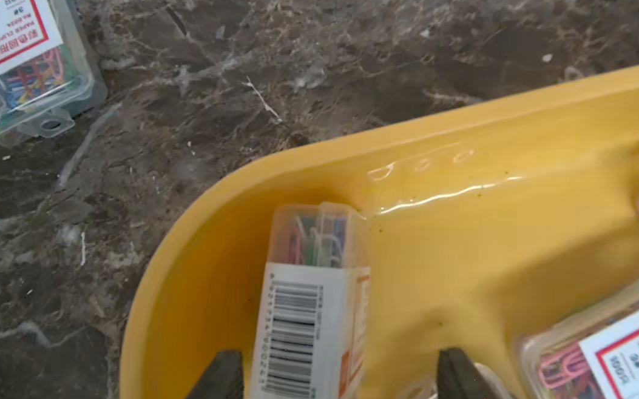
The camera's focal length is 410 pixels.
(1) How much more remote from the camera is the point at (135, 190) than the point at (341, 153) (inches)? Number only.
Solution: 2.7
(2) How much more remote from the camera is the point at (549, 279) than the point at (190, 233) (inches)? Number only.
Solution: 2.0
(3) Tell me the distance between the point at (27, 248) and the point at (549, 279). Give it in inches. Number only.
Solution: 8.3
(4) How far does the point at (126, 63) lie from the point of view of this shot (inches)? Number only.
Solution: 7.2
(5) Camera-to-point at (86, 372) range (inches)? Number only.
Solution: 6.8
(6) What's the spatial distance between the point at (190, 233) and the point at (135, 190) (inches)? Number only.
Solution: 3.3
